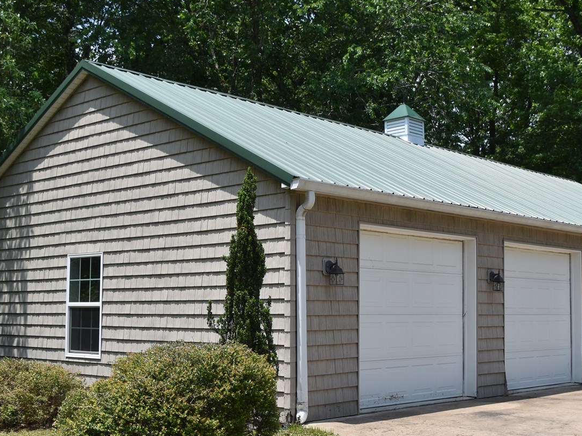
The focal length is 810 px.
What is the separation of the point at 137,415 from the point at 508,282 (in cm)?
729

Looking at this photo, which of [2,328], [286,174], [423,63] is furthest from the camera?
[423,63]

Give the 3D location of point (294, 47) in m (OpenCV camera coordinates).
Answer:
(0.12, -5.31, 25.61)

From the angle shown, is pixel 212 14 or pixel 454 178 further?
pixel 212 14

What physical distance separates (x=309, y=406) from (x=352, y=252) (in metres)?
1.86

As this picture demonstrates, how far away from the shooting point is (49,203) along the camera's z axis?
1289 centimetres

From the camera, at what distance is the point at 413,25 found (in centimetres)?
2429

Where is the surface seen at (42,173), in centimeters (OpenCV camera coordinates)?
(-393, -70, 1312)

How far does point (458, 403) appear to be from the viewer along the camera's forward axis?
34.5ft

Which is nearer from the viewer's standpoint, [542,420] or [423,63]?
[542,420]

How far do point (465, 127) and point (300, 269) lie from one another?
22289 millimetres

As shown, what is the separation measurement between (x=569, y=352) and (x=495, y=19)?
19.3m

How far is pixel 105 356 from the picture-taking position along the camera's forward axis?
11349mm

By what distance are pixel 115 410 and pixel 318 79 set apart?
19.3 metres

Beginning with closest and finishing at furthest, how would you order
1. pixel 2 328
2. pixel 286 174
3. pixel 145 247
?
pixel 286 174
pixel 145 247
pixel 2 328

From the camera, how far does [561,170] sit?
30.4 meters

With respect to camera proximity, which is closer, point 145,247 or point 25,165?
point 145,247

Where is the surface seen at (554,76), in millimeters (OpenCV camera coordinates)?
(8890, -4786, 27180)

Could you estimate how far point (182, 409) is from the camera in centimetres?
616

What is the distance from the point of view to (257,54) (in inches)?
949

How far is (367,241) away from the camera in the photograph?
978cm

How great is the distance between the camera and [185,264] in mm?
10309

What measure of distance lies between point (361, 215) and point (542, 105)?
19818mm
